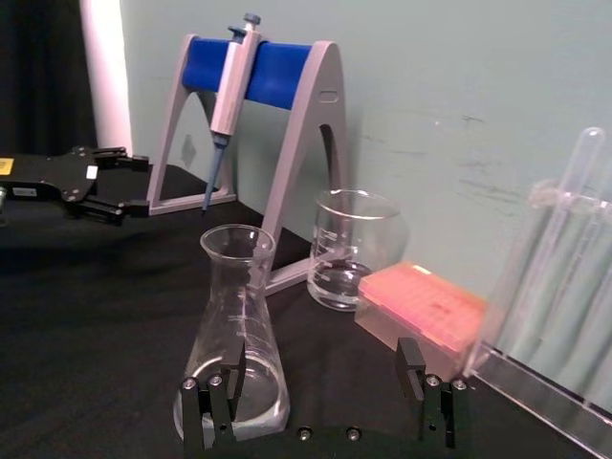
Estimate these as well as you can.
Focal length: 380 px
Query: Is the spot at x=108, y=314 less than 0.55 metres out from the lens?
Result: yes
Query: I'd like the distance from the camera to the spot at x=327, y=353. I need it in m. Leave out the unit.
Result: 0.36
